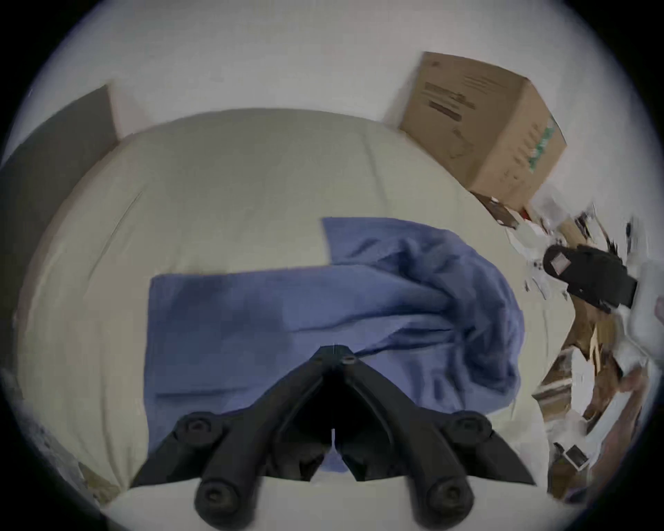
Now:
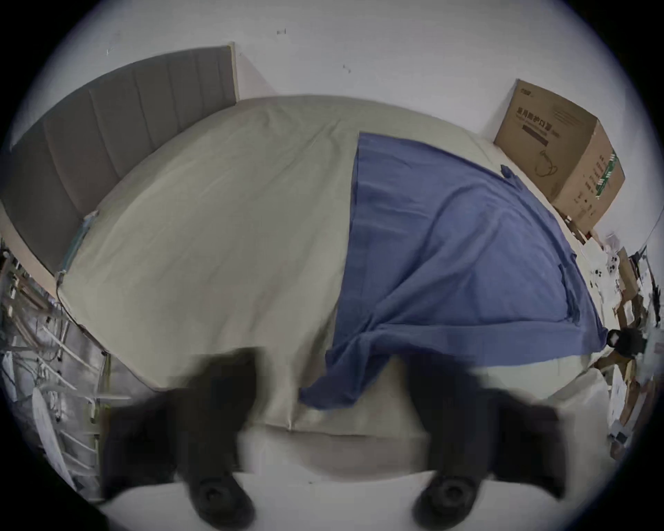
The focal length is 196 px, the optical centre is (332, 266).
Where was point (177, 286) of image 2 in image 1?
out of view
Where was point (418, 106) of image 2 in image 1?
[305, 102]
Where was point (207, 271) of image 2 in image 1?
out of view
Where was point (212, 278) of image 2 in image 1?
out of view
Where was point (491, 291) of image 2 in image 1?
hidden
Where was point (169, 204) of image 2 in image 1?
out of view
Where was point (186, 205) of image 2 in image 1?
out of view
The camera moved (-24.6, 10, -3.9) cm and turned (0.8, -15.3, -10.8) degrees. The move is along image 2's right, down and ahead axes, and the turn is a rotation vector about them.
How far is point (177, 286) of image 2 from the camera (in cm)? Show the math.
In image 1: out of view, so can't triangulate
Depth by eye ≈ 15.3 cm
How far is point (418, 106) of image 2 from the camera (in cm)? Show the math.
In image 1: (305, 102)
Lens distortion: too large to triangulate
Depth by eye ≈ 73.4 cm
